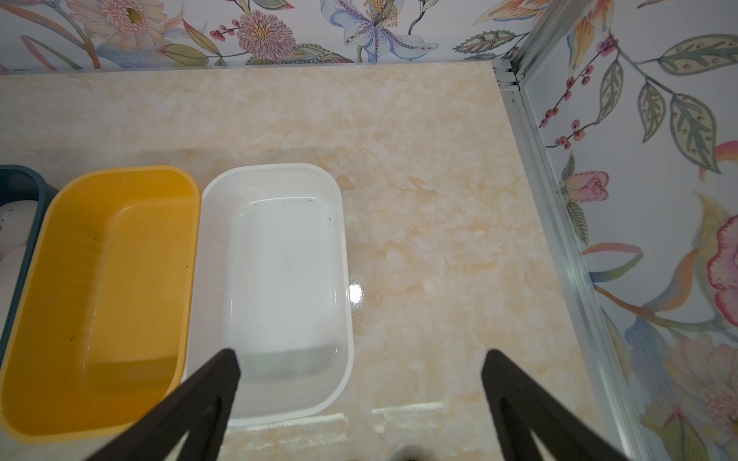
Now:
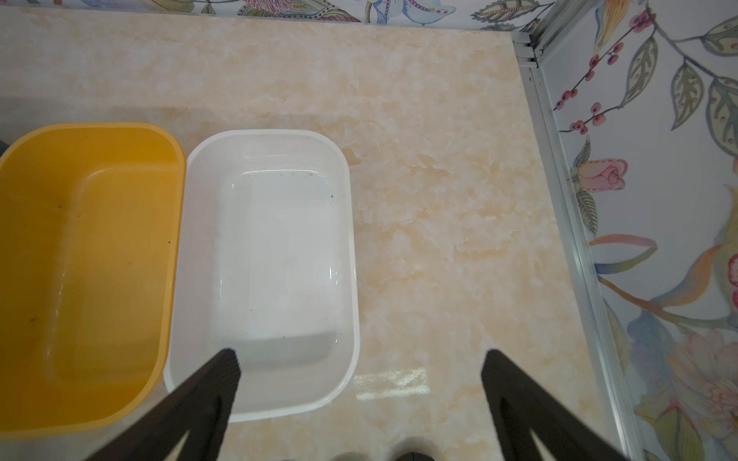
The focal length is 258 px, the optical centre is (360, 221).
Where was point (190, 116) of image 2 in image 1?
[205, 155]
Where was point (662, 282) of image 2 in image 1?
[651, 288]
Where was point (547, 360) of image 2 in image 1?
[541, 368]
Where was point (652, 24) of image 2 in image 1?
[615, 49]
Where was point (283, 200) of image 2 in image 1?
[286, 225]
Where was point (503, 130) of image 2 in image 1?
[488, 150]
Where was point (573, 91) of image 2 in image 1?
[555, 110]
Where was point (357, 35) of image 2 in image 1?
[350, 74]
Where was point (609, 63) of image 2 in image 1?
[583, 84]
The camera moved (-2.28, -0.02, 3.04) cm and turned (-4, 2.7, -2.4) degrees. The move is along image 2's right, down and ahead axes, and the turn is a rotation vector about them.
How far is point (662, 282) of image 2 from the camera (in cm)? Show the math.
Match in image 1: (651, 288)
Lens distortion: small
Corrected for the turn = (651, 288) rotated by (4, -2.7, 2.4) degrees = (618, 277)
Shift in x = 618 − 662 = -44 px
Pixels from centre = 618 − 360 = 258 px
Depth = (focal length × move right − pixels from centre × move ahead) ÷ shift = (258 × (-2.28) − 258 × 3.04) ÷ (-44) = (-588.24 − 784.32) ÷ (-44) = -1372.56 ÷ (-44) = 31.2 cm
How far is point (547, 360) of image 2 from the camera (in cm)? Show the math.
Match in image 1: (541, 368)
Lens distortion: small, but non-square pixels can throw off triangulation
Estimated depth ≈ 31.0 cm
